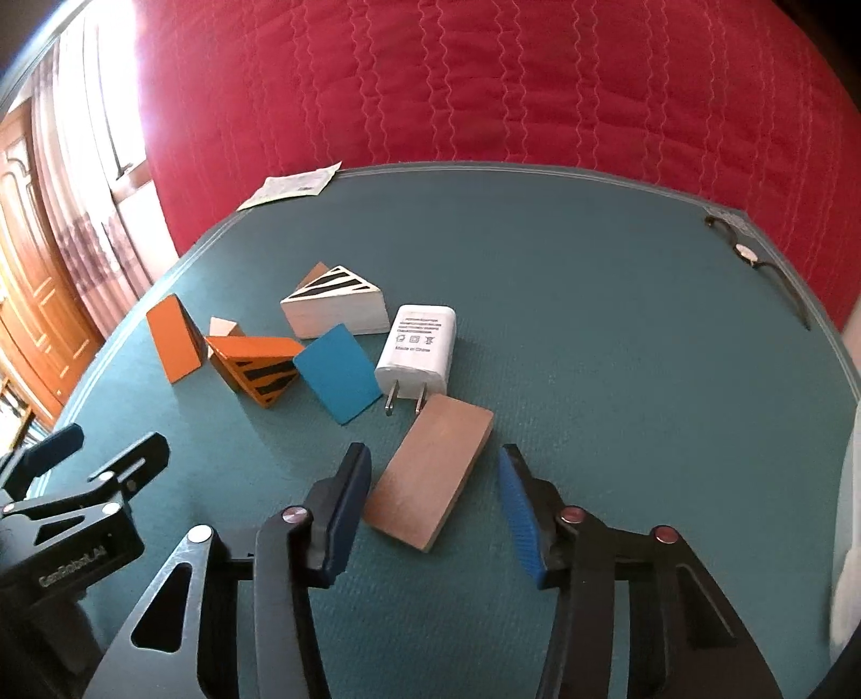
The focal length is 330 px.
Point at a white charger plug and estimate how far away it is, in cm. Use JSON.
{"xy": [414, 365], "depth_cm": 13.8}
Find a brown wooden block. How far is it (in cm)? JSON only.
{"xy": [417, 491], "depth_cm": 11.1}
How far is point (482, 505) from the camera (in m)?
0.117
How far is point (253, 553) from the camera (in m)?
0.063
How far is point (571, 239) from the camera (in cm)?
23.6
